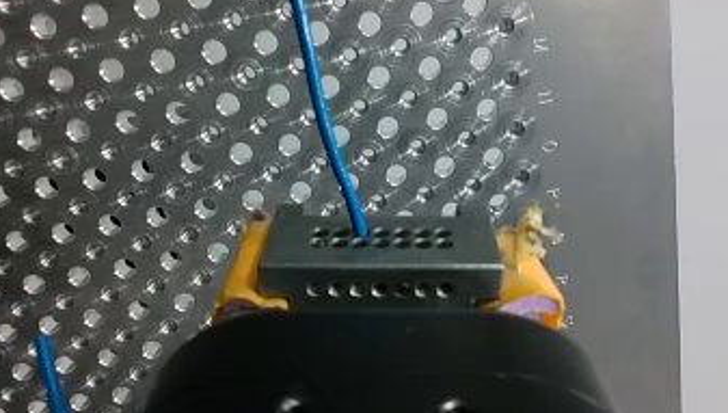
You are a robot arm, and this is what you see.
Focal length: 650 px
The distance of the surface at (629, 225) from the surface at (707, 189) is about 3.6 centimeters.
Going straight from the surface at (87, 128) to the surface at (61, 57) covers 2.8 centimeters.
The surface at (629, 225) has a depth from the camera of 27.2 centimeters.
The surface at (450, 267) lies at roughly 11.1 centimeters from the camera.
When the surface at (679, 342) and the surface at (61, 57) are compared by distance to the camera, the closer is the surface at (61, 57).
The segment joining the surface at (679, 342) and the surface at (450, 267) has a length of 22.6 centimeters.
